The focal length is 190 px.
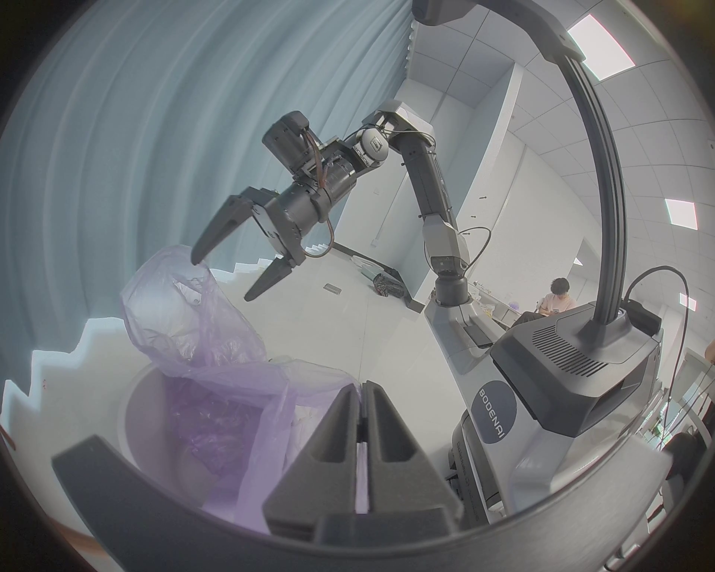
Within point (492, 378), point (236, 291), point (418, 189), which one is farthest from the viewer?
point (236, 291)

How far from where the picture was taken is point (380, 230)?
8.189 ft

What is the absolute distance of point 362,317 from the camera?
1.117 metres

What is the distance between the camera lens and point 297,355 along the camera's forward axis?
24.78 inches

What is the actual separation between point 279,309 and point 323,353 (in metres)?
0.303

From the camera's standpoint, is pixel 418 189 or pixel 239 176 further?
pixel 239 176

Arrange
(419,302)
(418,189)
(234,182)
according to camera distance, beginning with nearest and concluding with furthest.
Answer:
(418,189)
(234,182)
(419,302)

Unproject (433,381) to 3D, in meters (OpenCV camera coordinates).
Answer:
(0.347, 0.436, 0.791)

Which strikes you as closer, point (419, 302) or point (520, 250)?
point (419, 302)

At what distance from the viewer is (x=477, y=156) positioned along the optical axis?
52.13 inches

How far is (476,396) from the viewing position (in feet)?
0.698

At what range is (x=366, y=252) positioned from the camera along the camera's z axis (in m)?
2.614

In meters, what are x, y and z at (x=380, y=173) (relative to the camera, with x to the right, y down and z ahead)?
(0.296, -1.444, 2.268)

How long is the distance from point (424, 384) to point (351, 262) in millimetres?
1745

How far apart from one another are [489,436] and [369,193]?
259.4 centimetres

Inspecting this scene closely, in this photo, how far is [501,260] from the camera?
86.73 inches

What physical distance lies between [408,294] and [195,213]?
5.547 ft

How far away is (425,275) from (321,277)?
86.5 centimetres

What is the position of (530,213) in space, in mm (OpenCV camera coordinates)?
(2311, -963, 1947)

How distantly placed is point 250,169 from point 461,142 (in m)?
2.388

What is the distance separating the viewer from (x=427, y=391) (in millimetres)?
710

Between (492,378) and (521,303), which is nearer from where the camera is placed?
(492,378)

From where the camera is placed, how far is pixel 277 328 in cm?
71.0
